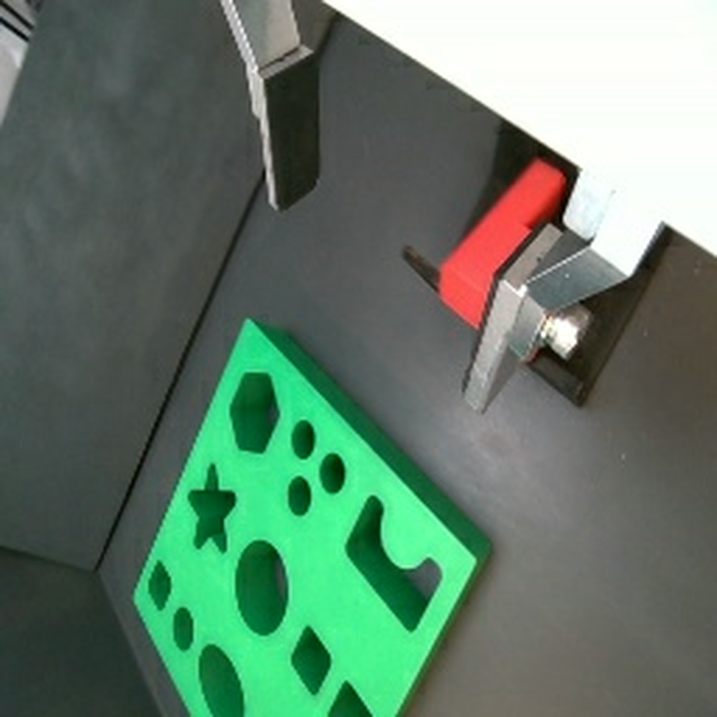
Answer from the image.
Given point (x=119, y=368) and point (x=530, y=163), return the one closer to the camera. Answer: point (x=530, y=163)
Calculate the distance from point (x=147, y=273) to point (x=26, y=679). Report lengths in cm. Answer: 31.1 cm
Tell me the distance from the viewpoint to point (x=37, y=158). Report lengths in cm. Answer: 39.4 cm
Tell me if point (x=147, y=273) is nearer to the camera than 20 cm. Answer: no
